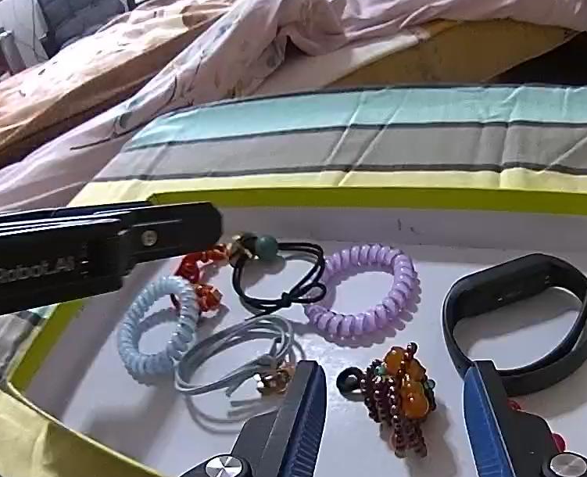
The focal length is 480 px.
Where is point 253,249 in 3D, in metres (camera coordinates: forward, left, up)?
(0.252, 0.021, -0.006)

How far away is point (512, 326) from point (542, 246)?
45mm

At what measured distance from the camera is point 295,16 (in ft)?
2.52

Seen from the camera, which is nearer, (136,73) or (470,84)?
(470,84)

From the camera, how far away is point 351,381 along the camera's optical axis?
18.2 centimetres

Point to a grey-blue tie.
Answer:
(231, 356)

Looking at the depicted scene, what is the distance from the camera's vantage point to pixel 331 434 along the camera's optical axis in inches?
6.73

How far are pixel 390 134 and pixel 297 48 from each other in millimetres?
578

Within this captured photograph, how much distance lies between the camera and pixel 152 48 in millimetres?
924

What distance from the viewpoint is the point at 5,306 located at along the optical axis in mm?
108

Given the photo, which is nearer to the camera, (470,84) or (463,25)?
(470,84)

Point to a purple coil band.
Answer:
[368, 294]

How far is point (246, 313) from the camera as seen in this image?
0.766 feet

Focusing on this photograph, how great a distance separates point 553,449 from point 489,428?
0.01 meters

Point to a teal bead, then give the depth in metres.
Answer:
(266, 248), 0.251 metres

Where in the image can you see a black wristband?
(520, 317)

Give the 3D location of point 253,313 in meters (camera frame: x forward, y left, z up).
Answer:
(0.232, 0.020, -0.036)

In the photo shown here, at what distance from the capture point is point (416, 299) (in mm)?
206

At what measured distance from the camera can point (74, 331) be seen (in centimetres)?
24.5

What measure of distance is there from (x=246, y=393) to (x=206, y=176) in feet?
0.67

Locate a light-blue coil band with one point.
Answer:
(157,329)

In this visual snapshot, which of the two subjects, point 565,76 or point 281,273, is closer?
point 281,273
